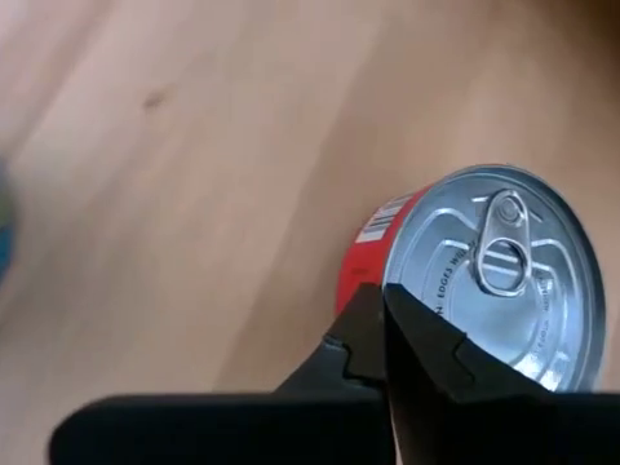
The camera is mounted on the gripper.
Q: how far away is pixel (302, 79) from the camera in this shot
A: approx. 16.8 centimeters
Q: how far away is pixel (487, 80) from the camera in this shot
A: approx. 18.0 centimeters
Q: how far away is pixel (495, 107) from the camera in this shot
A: approx. 17.8 centimeters
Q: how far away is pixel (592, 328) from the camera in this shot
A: approx. 12.2 centimeters
